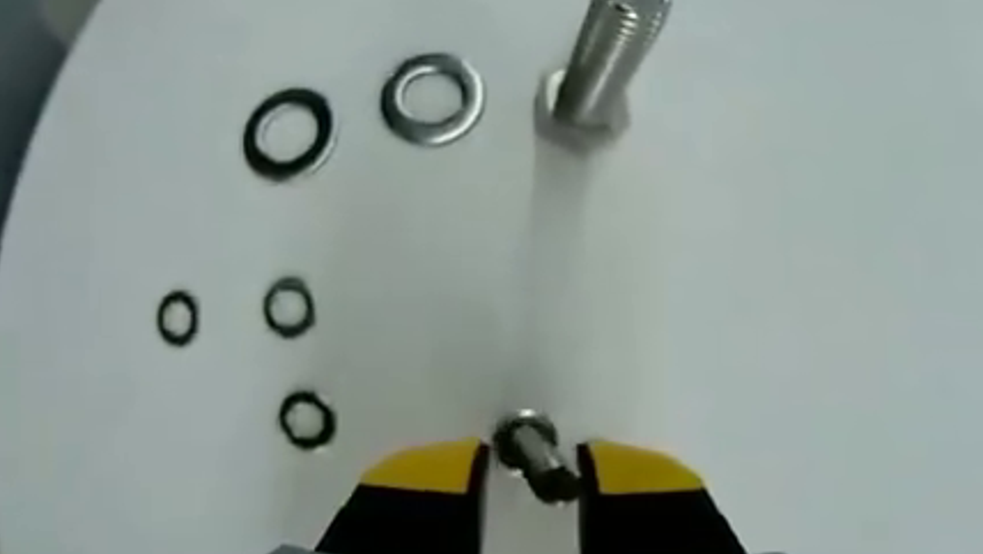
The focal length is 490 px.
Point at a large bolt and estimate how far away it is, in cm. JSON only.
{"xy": [582, 116], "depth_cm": 15.0}
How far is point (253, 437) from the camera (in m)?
0.129
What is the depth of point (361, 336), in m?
0.141
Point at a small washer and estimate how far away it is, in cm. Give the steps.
Location: (403, 122)
Edges: (382, 99), (483, 99)
Span in the image = 483 - 382 = 101 px
True span ≈ 3.5 cm
Distance = focal length * true span / span in the image = 490 * 3.5 / 101 = 17.0 cm
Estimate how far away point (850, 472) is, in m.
0.143
